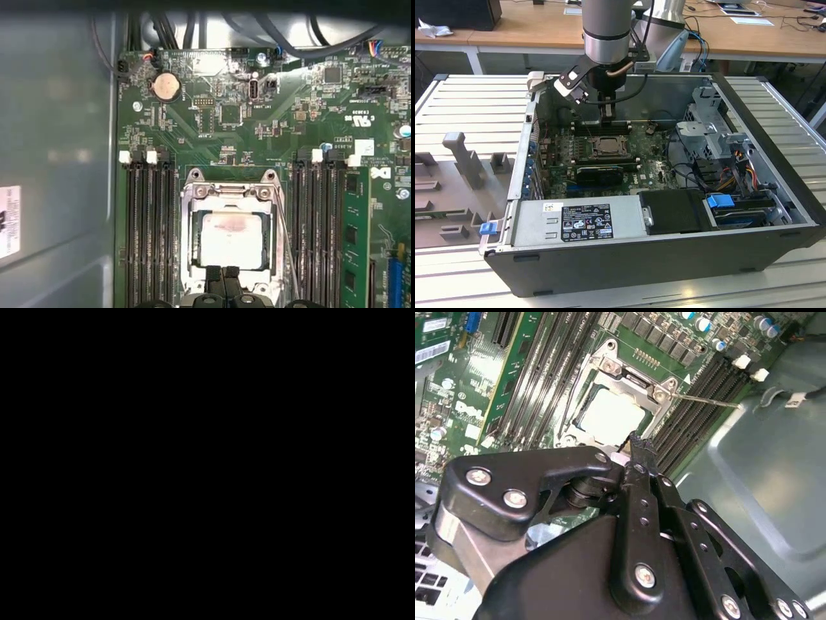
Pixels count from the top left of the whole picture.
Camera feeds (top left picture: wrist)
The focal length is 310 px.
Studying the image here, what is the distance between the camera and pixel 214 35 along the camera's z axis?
0.247 m

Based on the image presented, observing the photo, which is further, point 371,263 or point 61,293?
point 371,263

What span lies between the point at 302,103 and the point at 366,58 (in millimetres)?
56

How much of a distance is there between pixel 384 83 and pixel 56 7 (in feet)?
0.709

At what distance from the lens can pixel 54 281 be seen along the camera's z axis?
0.535 feet

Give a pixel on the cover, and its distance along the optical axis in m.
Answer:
(229, 202), 0.220 m

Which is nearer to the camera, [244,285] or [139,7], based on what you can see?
[244,285]

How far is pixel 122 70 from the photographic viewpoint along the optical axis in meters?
0.232

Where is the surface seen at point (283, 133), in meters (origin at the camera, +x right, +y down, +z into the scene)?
(0.058, -0.015, 0.225)

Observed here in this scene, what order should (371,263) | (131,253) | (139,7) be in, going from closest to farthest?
(371,263) < (131,253) < (139,7)

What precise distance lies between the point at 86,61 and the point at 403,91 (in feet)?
0.720

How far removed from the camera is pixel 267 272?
0.704 feet

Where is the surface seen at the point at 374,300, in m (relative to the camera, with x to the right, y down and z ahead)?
(0.121, 0.105, 0.212)

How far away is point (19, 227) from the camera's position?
0.445 feet

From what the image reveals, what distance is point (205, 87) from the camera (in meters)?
0.233

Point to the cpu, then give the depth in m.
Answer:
[230,239], 0.217 m

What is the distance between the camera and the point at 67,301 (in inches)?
7.01

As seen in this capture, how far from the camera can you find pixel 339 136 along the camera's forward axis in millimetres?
220

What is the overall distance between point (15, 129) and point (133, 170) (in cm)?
10.6
